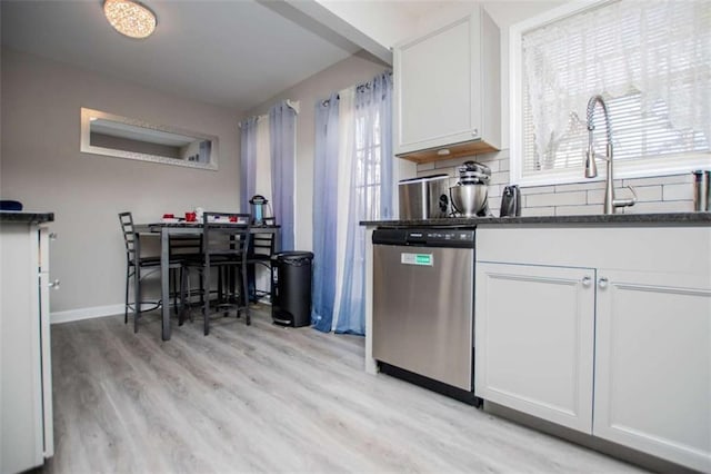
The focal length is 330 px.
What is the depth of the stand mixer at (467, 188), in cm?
178.3
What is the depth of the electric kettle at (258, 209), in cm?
372.3
